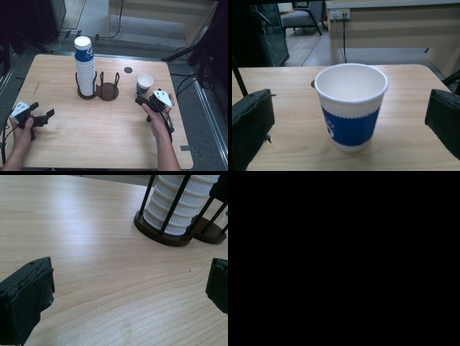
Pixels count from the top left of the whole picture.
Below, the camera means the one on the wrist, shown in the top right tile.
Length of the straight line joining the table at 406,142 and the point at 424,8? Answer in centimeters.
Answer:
about 139 centimeters
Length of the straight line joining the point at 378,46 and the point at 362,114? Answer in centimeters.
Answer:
about 140 centimeters
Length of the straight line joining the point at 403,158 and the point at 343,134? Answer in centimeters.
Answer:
about 8 centimeters
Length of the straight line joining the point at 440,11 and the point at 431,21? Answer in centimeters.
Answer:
about 9 centimeters
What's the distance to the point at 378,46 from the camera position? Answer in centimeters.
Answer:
about 146 centimeters
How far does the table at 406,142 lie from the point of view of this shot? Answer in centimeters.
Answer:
about 21 centimeters
